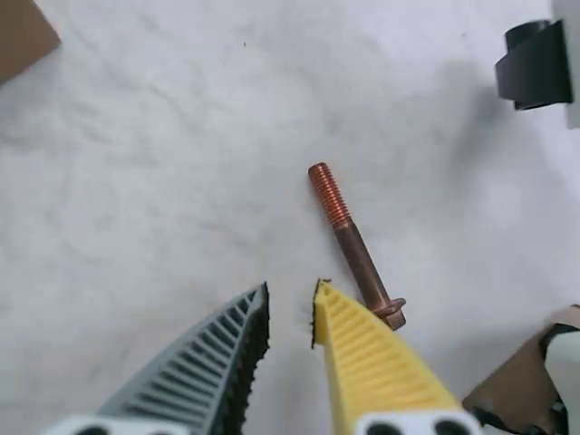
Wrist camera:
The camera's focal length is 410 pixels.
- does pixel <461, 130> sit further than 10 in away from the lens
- Nope.
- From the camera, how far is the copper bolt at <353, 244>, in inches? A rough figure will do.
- 7 in.
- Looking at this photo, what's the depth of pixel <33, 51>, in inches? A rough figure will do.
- 7 in.
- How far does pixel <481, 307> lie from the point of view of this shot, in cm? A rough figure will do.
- 19 cm.
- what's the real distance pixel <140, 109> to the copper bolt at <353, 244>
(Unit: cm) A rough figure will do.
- 11 cm.
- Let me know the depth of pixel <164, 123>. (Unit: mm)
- 185 mm.
